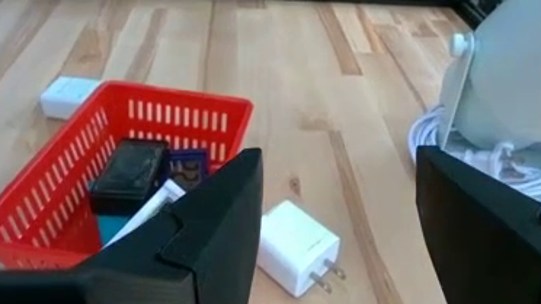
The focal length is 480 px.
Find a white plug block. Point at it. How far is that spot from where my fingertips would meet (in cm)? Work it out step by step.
Where the fingertips would meet: pixel (350, 172), depth ≈ 10.9 cm
White plug block: pixel (69, 90), depth ≈ 39.6 cm
Forward = object depth - fingertip depth = 39.6 - 10.9 = 28.7 cm
Right of the fingertips ≈ -20.8 cm
Down from the fingertips ≈ -1.9 cm
Straight-line distance = √(forward² + right² + down²) = √(28.7² + (-20.8)² + (-1.9)²) = 35.5 cm
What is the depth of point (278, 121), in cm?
42.8
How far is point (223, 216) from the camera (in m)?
0.073
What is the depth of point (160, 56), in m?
0.504
